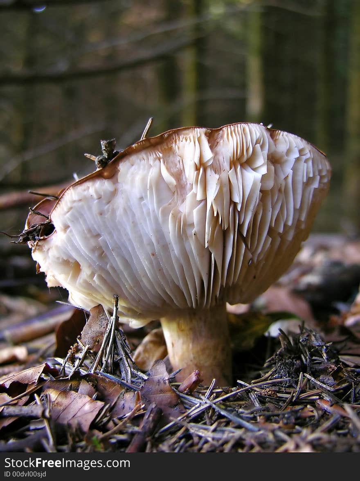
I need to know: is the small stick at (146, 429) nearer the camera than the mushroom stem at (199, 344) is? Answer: Yes.
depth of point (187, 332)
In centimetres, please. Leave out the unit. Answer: 18.8
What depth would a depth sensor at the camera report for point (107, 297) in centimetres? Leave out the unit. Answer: 17.4
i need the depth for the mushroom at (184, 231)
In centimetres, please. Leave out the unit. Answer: 15.5
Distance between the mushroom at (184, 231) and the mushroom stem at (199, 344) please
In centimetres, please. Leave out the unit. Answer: 5.1
